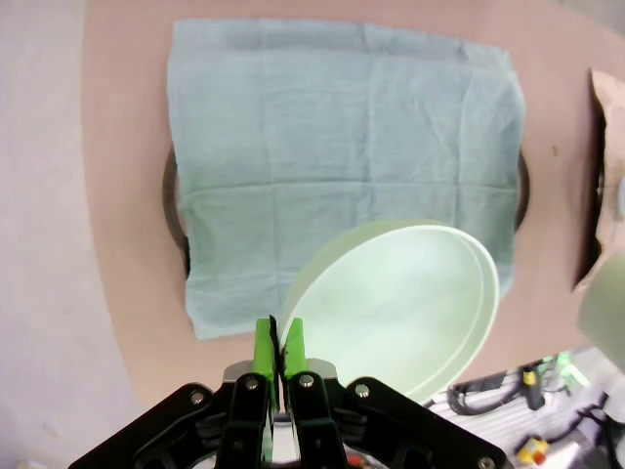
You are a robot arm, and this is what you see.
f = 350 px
I'd like the distance from the camera to pixel <562, 217>. In cm, please. Answer: Looks like 43.6 cm.
i need the depth for pixel <579, 200>
In cm, please. Answer: I'd say 43.4 cm.
What distance separates pixel <53, 219> from pixel <562, 217> (cm)? Answer: ~157.6 cm
Pixel <168, 40> — depth (cm)? Answer: Maybe 32.0 cm.
